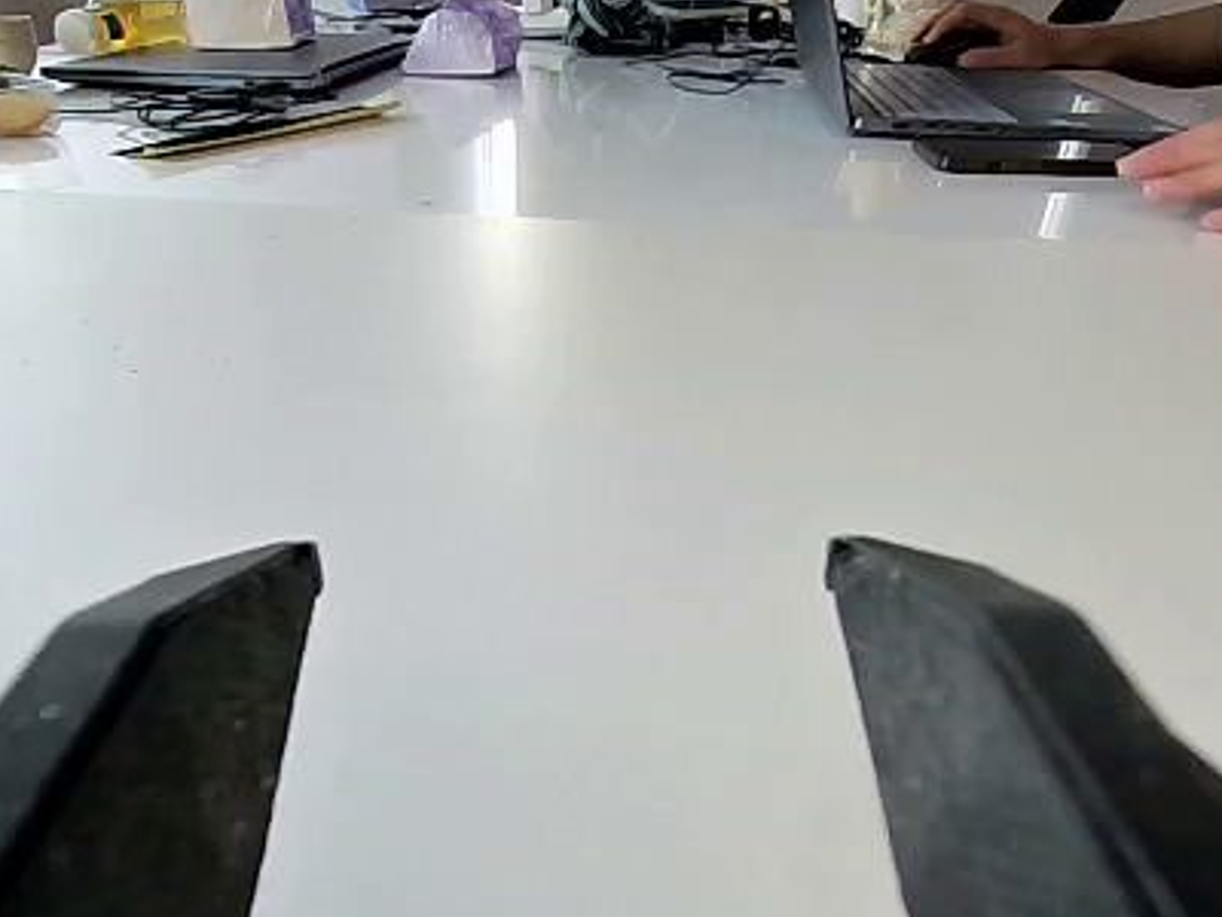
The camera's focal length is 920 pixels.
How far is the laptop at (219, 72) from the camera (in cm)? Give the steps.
Physical size ≈ 27.9 cm
Edges: (72, 85), (404, 56)
Size in pixels = sqrt((404 - 72)^2 + (85 - 56)^2) = 333 px
Depth = focal length * physical size / size in pixels = 920 * 27.9 / 333 = 77.1 cm
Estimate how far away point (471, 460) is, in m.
0.255
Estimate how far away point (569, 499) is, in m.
0.237
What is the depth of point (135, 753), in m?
0.066
